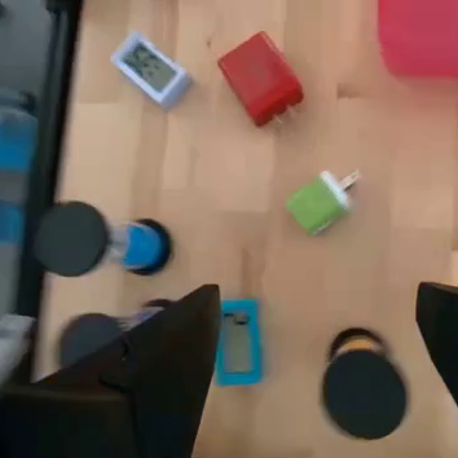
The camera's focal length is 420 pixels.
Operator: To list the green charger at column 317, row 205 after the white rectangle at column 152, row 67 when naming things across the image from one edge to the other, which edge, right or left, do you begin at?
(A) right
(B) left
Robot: (B) left
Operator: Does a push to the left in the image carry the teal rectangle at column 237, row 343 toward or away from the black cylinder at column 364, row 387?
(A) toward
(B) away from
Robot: (B) away from
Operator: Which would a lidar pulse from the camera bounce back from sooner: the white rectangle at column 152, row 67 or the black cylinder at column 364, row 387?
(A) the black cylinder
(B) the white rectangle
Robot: (A) the black cylinder
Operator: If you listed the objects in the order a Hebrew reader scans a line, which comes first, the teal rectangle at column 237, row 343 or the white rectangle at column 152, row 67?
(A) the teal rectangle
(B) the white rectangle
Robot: (A) the teal rectangle
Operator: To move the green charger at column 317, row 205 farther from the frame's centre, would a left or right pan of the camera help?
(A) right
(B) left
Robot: (B) left
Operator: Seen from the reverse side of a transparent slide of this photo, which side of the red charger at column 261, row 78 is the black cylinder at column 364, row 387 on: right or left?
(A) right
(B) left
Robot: (B) left
